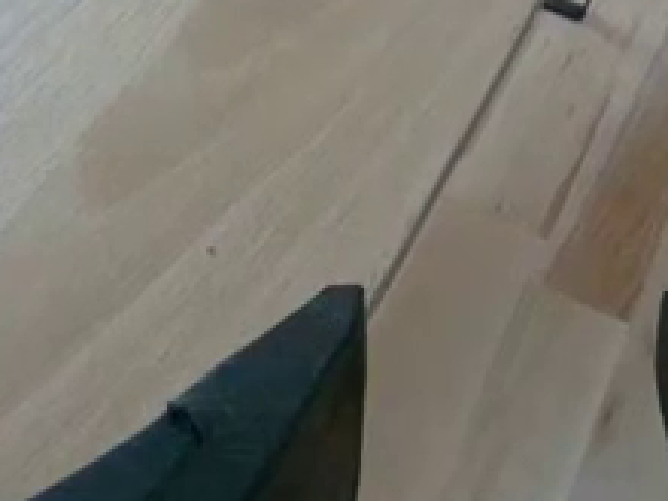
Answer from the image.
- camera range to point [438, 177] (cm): 23.6
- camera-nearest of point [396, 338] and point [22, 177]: point [22, 177]
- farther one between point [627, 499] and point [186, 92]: point [627, 499]
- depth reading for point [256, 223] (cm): 22.7
